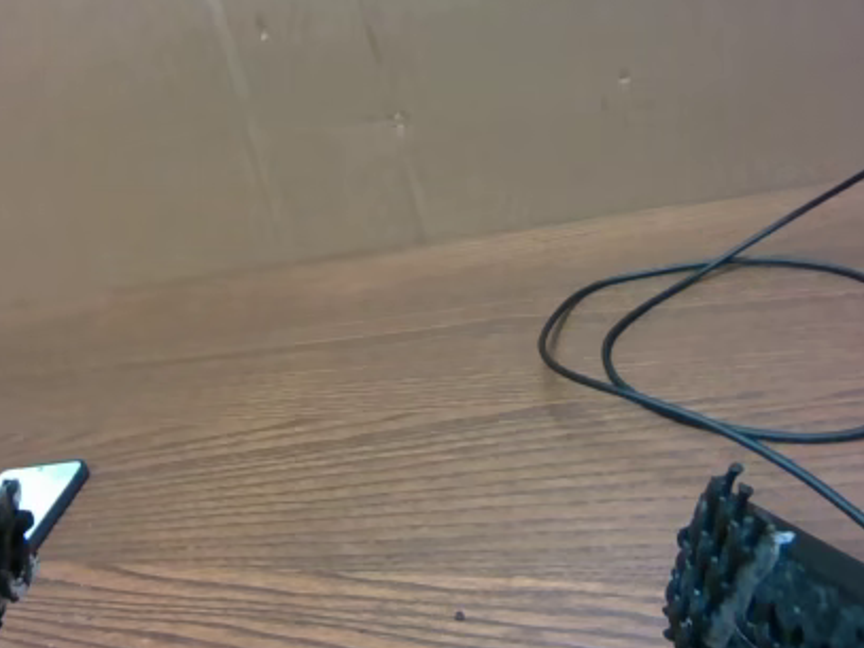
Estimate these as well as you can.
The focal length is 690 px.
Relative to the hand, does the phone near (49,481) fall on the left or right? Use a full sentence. Aligning the TCP with the phone near (49,481) requires a shift to the left.
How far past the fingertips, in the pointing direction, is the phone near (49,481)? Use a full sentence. Moving straight along its axis, the tool tip reaches the level of the phone near (49,481) after 287 mm.
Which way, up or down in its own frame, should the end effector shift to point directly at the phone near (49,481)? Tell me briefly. It's down in the gripper's frame.
